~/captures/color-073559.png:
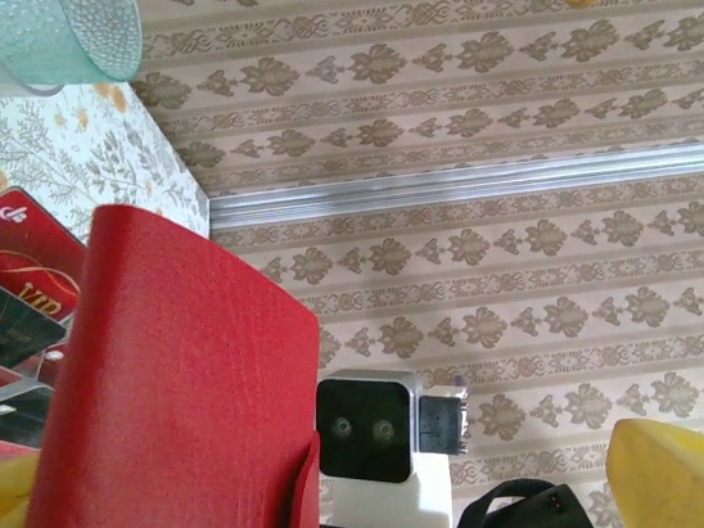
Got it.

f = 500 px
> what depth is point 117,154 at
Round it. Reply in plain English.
Looks like 54 centimetres.
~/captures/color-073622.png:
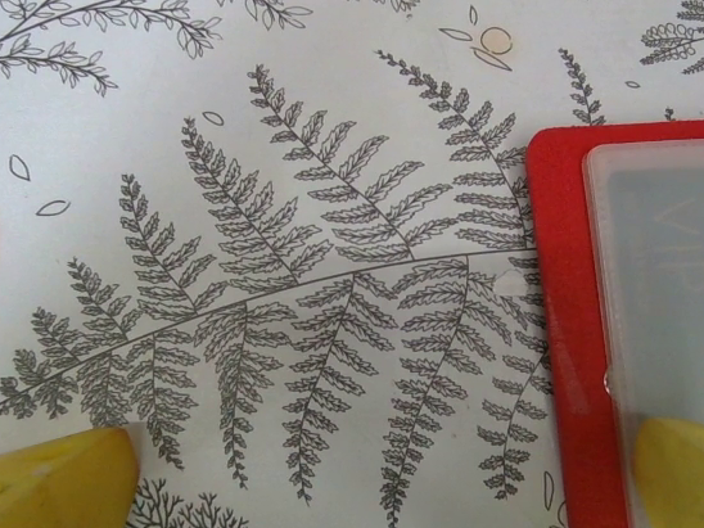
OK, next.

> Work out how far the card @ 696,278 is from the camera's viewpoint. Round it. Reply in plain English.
Estimated at 10 centimetres.
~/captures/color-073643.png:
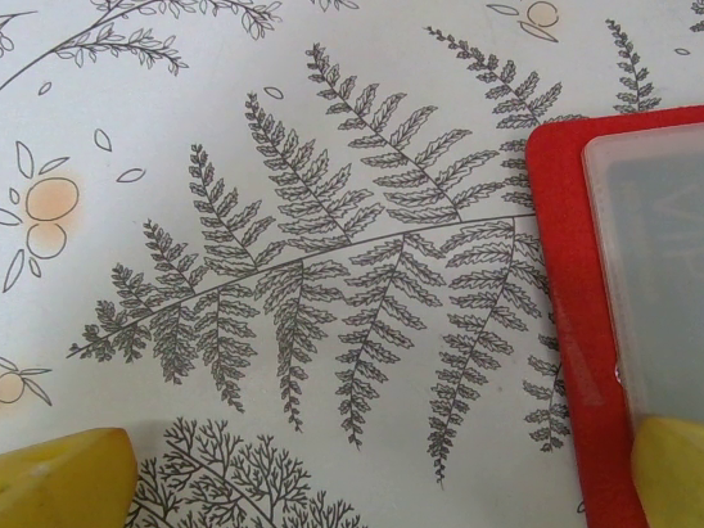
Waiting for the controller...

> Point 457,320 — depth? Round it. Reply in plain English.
Depth: 11 centimetres.
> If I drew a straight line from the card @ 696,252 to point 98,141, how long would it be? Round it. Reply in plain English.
14 centimetres or so.
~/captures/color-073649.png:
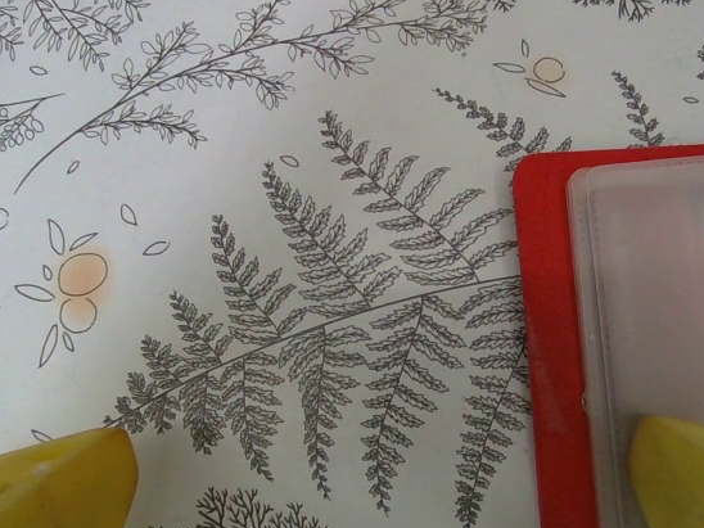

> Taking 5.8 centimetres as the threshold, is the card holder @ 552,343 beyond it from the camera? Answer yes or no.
Yes
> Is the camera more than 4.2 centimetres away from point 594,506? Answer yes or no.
Yes
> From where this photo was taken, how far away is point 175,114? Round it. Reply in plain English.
About 13 centimetres.
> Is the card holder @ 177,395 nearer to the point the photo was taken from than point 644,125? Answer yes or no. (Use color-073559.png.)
Yes
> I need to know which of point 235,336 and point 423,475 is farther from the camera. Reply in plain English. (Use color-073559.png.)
I think point 423,475.
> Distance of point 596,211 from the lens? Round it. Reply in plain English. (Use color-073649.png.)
11 centimetres, roughly.
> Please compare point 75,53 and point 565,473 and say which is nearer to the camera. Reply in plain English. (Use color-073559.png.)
Point 75,53 is nearer the lens.
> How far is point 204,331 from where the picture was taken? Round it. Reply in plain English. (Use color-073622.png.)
About 10 centimetres.
